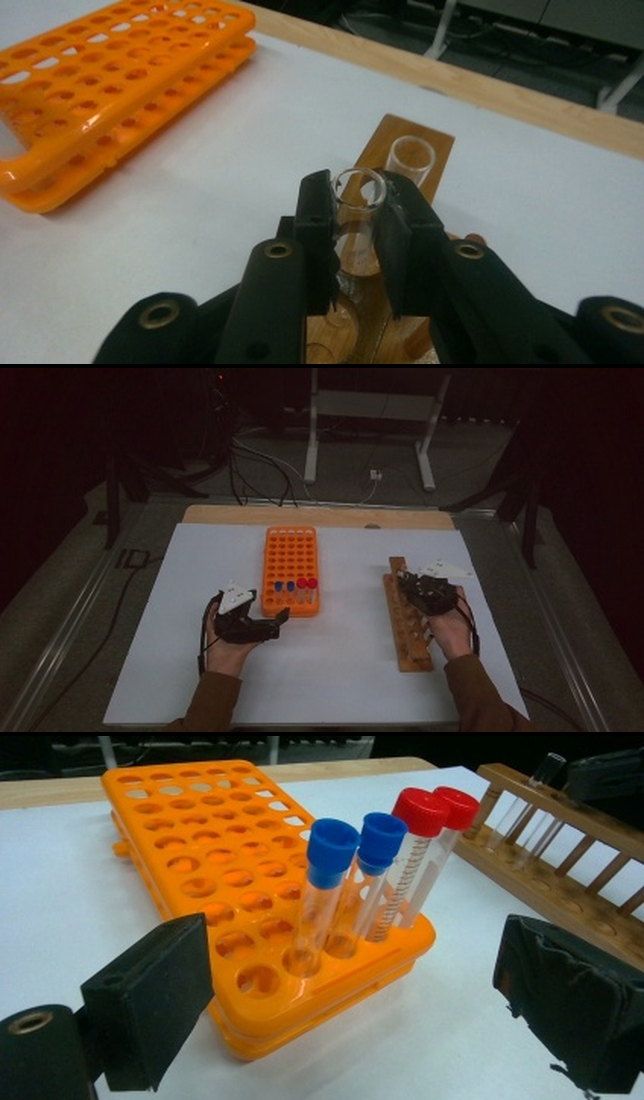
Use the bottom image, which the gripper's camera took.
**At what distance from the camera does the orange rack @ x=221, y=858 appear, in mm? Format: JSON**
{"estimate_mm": 202}

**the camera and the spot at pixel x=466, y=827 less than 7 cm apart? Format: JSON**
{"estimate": false}

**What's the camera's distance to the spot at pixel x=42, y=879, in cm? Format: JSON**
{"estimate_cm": 22.5}

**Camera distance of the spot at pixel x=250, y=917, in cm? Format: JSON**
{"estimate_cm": 16.8}

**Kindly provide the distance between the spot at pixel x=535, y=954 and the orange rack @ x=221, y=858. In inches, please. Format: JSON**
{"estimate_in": 6.9}

